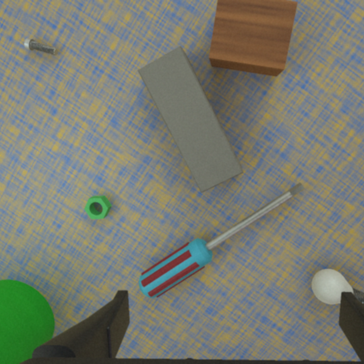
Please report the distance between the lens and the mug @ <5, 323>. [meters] That's 0.234 meters.
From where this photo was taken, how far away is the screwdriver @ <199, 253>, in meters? That's 0.226 meters.
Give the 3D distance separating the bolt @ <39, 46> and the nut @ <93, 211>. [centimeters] Close to 12.2 centimeters.
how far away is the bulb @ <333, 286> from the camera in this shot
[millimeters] I'd estimate 214 millimeters.
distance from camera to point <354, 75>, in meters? I'd estimate 0.208 meters.
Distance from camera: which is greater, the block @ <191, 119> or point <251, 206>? Point <251, 206>.
